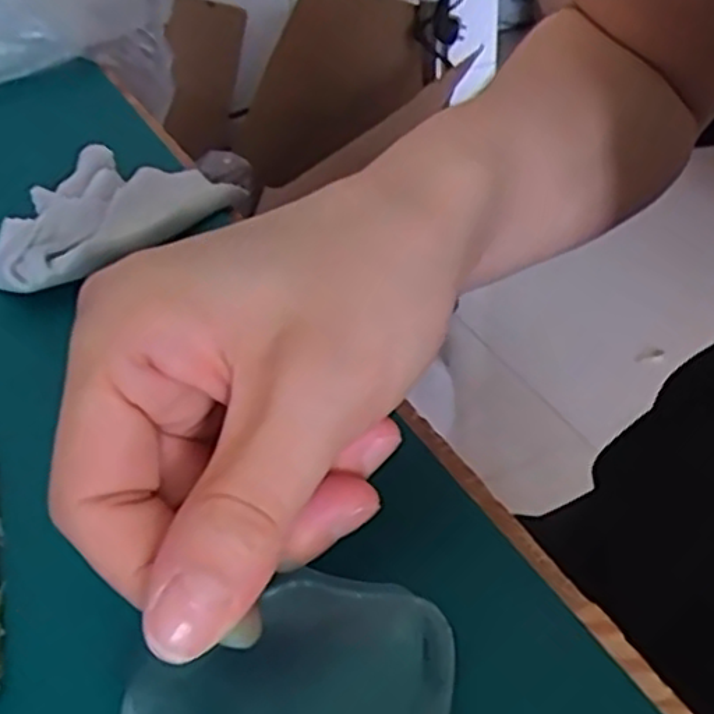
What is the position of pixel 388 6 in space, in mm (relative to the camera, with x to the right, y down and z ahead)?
(43, -487, 1190)

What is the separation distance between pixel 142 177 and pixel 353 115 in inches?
35.37

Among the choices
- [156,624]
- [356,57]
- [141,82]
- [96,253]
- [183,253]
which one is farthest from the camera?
[356,57]

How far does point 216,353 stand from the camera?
17.1cm

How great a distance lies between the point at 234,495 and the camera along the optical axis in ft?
0.521

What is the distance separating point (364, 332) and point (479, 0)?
1.197 m

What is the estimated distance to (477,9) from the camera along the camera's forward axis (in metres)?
1.185

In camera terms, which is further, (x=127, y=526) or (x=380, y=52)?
(x=380, y=52)

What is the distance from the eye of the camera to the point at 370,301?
0.175 m

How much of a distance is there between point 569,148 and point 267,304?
0.140 meters

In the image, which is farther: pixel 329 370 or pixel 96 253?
pixel 96 253

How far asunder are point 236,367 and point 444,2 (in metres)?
1.099

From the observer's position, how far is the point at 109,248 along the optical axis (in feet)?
0.956

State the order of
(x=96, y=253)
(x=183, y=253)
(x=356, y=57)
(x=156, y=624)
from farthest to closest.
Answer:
1. (x=356, y=57)
2. (x=96, y=253)
3. (x=183, y=253)
4. (x=156, y=624)

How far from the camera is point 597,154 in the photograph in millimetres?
285

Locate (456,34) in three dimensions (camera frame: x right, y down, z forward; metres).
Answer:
(0.137, -0.446, 1.184)

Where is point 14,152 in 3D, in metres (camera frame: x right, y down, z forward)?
(-0.201, -0.120, 0.498)

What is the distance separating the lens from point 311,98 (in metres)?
1.141

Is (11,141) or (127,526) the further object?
(11,141)

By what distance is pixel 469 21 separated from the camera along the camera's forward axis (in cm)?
118.0

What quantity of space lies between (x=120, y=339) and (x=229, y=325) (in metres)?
0.021

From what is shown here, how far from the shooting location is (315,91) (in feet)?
3.750
